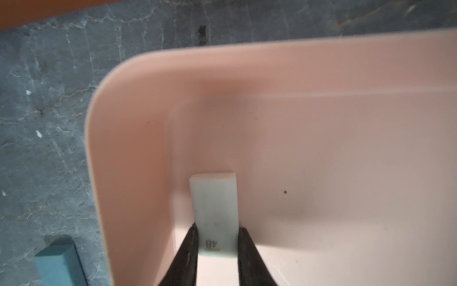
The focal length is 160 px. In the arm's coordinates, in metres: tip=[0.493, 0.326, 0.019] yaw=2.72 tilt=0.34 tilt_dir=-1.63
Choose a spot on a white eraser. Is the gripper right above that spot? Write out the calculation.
White eraser: at (214, 210)
Spot straight below the gripper: (221, 234)
Offset right in the image ~ -0.003 m
Offset up in the image ~ 0.019 m
Image right, in the arm's axes = (cos(yaw), sin(yaw)) = (cos(2.72), sin(2.72)) = (-0.912, 0.409)
Image up, in the arm's axes = (-sin(yaw), cos(yaw)) = (-0.409, -0.912)
Move = offset right * image right + offset up * image up = -0.003 * (-0.912, 0.409) + 0.019 * (-0.409, -0.912) = (-0.005, -0.019) m
Goal = tip + move = (0.493, 0.326) + (-0.005, -0.019) = (0.488, 0.307) m
Length of the move = sqrt((-0.005)**2 + (-0.019)**2) = 0.01965 m
Lined up (within 0.02 m)? 0.01965 < 0.02, so yes
